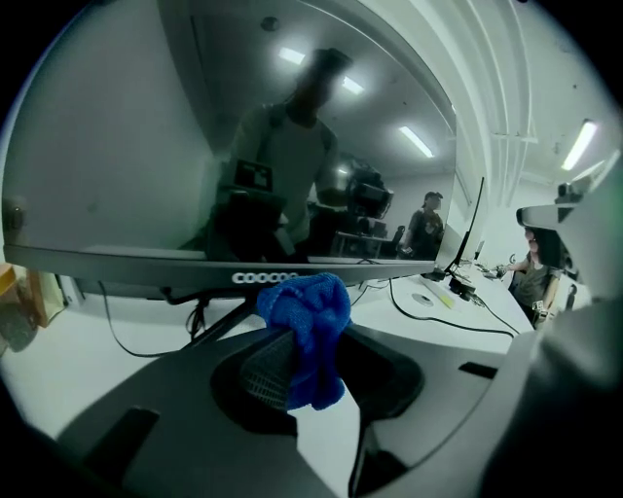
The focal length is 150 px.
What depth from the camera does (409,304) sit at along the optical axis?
1.077ft

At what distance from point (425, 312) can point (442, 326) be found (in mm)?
55

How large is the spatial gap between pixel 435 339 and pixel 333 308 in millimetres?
309

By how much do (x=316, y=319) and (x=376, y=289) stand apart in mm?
332

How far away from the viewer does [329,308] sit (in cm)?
10.0

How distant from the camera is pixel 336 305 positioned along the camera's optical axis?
0.10 m

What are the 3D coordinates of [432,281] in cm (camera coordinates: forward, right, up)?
(45.8, 45.1, -11.8)

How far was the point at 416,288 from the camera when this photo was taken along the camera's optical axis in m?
0.43

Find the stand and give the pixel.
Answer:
[216, 327]

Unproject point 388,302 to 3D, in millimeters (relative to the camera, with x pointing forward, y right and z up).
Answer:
(321, 183, -128)

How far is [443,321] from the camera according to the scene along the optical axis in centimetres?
27.9

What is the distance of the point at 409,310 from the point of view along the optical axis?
0.997 feet

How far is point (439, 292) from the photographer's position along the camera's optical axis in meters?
0.42

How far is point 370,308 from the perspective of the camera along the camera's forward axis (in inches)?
11.34
